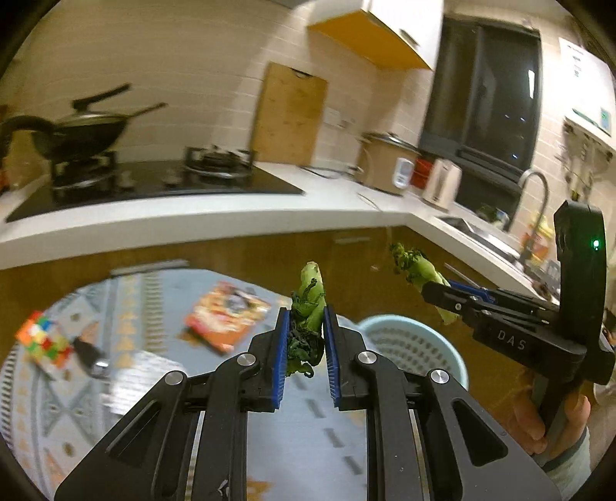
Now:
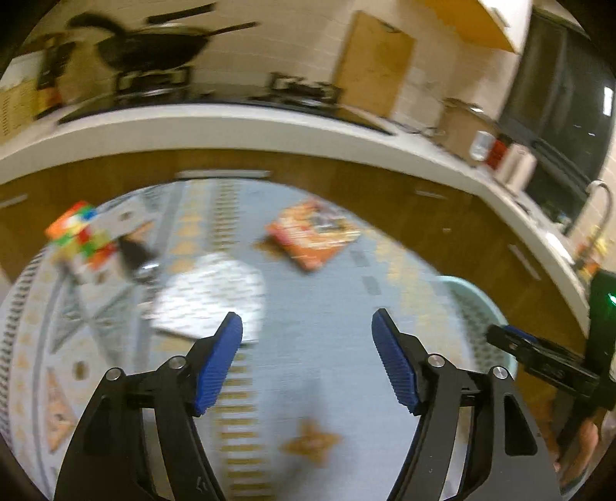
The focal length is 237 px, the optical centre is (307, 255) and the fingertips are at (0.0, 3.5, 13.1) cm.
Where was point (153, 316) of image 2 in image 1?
[111, 405]
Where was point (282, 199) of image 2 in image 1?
[198, 287]
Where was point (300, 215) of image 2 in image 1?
[214, 301]
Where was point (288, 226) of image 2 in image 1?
[204, 314]
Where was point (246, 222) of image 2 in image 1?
[171, 315]
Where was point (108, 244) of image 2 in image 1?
[66, 347]
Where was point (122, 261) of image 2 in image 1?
[79, 360]
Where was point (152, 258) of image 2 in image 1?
[101, 357]
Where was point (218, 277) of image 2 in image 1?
[152, 371]
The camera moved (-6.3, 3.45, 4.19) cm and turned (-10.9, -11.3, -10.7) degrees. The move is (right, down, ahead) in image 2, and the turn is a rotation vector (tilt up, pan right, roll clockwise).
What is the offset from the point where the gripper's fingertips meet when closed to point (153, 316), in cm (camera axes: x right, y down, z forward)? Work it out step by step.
Match in image 1: (111, 405)
Lens distortion: too large to triangulate
Estimated depth ≈ 16.4 cm
Right of the camera ≈ -13.0 cm
Down from the camera ≈ 5.1 cm
Offset = (right, down, depth) - fingertips = (-13.0, 5.1, 16.4) - (0.0, 3.5, 13.1) = (-13.0, 1.6, 3.3) cm
Is that point where the fingertips would close? no
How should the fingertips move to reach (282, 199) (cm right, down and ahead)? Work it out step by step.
Match in image 1: (198, 287)
Lens distortion: too large to triangulate
Estimated depth ≈ 33.0 cm
Right of the camera ≈ -3.7 cm
Down from the camera ≈ -8.0 cm
Offset = (right, down, depth) - fingertips = (-3.7, -8.0, 33.0) - (0.0, 3.5, 13.1) = (-3.7, -11.5, 19.9) cm
Is that point where the fingertips would close? no
